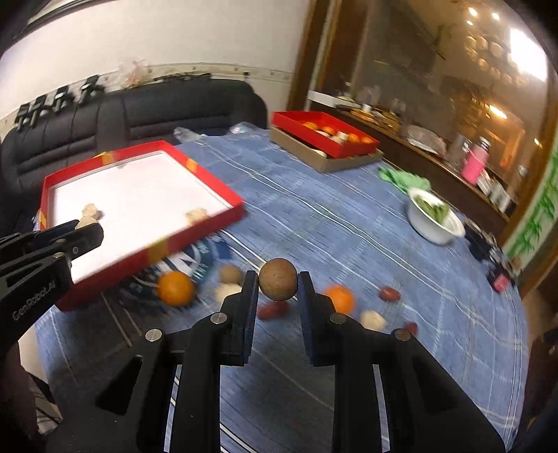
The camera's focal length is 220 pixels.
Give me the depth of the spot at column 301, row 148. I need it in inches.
18.8 inches
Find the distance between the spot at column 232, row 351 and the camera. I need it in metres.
0.066 metres
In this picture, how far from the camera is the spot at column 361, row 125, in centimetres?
84.5 centimetres
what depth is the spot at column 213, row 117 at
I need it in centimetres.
112.8 centimetres
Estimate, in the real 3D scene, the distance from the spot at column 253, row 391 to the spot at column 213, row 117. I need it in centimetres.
131.7 centimetres
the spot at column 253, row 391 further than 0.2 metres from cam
nope
